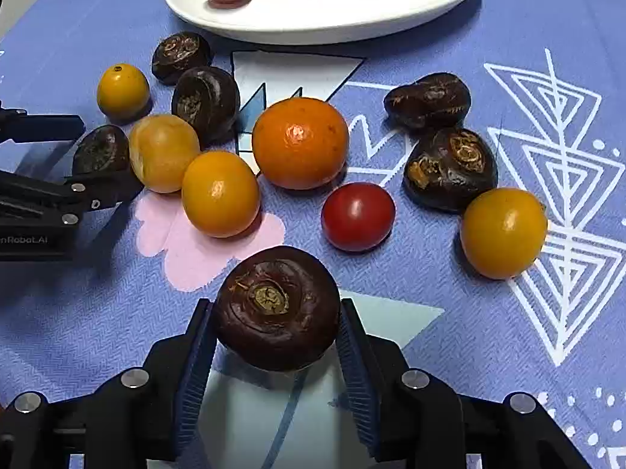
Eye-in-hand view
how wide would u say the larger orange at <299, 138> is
About 1.6 inches.
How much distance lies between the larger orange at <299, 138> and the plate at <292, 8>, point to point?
The distance is about 5.6 inches.
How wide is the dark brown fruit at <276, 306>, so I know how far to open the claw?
1.5 inches
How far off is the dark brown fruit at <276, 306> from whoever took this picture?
It's about 4.3 inches away.
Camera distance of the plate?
Depth: 9.2 inches.
